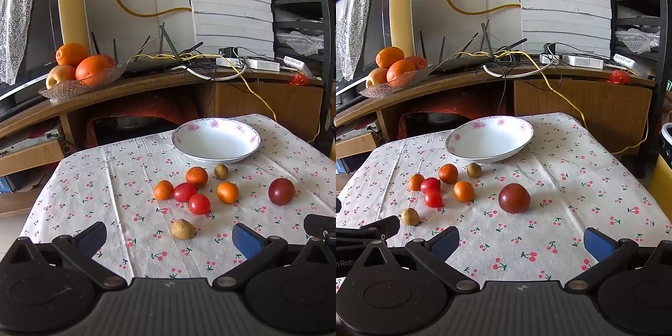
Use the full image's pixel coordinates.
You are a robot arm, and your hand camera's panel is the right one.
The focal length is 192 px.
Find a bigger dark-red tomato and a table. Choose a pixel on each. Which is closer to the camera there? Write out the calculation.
Bigger dark-red tomato: at (514, 198), depth ≈ 24.1 cm
Table: at (587, 181), depth ≈ 30.1 cm
Comparison: 24.1 < 30.1
Closer: bigger dark-red tomato
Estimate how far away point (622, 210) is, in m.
0.243
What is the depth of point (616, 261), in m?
0.066
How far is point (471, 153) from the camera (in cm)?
37.5
